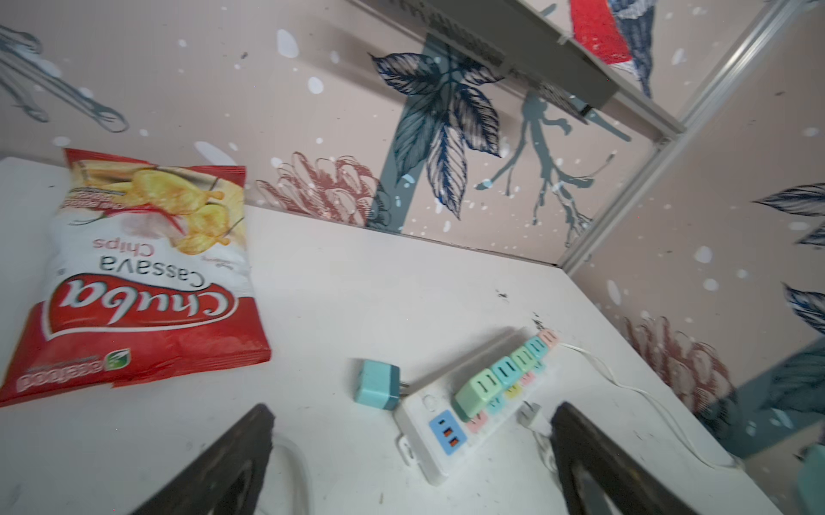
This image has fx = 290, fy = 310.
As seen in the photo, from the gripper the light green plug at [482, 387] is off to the right.
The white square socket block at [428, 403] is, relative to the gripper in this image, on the right.
